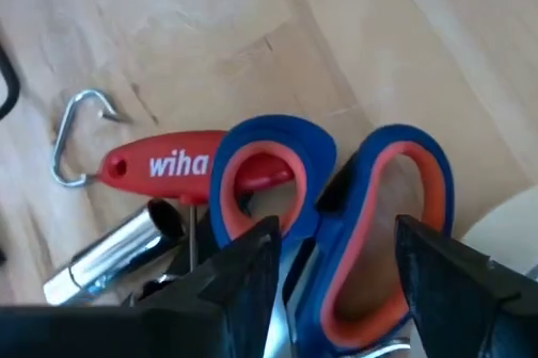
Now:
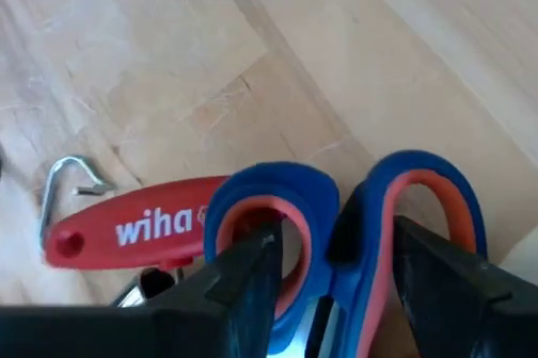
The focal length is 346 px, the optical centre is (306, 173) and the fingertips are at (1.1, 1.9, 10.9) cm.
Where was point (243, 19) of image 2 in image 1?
out of view
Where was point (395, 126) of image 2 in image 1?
[397, 102]
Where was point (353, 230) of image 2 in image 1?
[343, 186]
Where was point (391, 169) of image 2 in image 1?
[385, 138]
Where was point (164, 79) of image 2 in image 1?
[191, 30]
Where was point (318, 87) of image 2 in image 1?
[334, 58]
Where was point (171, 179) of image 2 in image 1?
[191, 125]
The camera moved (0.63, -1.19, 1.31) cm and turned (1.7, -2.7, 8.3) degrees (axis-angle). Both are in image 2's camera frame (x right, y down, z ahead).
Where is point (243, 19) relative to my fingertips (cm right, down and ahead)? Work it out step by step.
In image 1: out of view, so can't triangulate
Estimated depth ≈ 12.7 cm
Right of the camera = (x − centre x) × depth ÷ focal length = (243 − 306) × 12.7 ÷ 346 = -2.3 cm
Down from the camera = (y − centre y) × depth ÷ focal length = (19 − 173) × 12.7 ÷ 346 = -5.7 cm
Offset = (right, down, depth) − fingertips = (-2.3, -5.7, 12.7) − (1.1, 1.9, 10.9) = (-3.4, -7.6, 1.8) cm
Would closing now pinch that exact spot? no
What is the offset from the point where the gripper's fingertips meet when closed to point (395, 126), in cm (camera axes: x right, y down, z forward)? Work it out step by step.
In image 1: (397, 102)
Lens distortion: small
Corrected for the turn = (397, 102) rotated by (-1.7, 2.7, -8.3) degrees = (403, 98)
Disparity in y = 98 − 126 = -28 px
Pixels from centre = 98 − 173 = -75 px
Depth = (focal length × move down − pixels from centre × move ahead) ÷ disparity = (346 × (-1.19) − (-75) × 1.31) ÷ (-28) = (-411.74 − (-98.25)) ÷ (-28) = -313.49 ÷ (-28) = 11.2 cm
Right of the camera = (x − centre x) × depth ÷ focal length = (395 − 306) × 11.2 ÷ 346 = 2.9 cm
Down from the camera = (y − centre y) × depth ÷ focal length = (126 − 173) × 11.2 ÷ 346 = -1.5 cm
Offset = (right, down, depth) − fingertips = (2.9, -1.5, 11.2) − (1.1, 1.9, 10.9) = (1.8, -3.4, 0.3) cm
Would closing now pinch that exact spot? no
